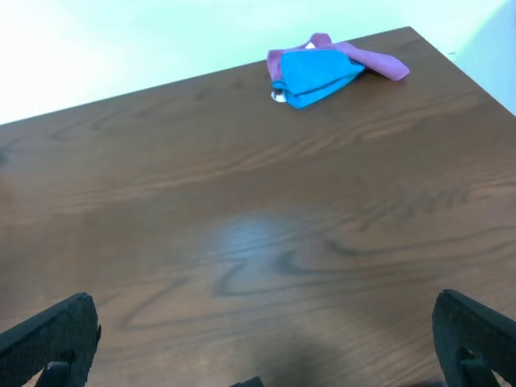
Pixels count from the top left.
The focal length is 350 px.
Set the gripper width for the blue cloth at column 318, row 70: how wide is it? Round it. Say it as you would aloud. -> Fifteen centimetres
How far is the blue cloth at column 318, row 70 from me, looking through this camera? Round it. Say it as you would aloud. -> Sixty-nine centimetres
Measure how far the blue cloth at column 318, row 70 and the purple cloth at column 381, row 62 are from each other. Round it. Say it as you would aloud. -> Thirteen centimetres
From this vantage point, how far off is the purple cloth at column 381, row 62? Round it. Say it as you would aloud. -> Seventy-one centimetres
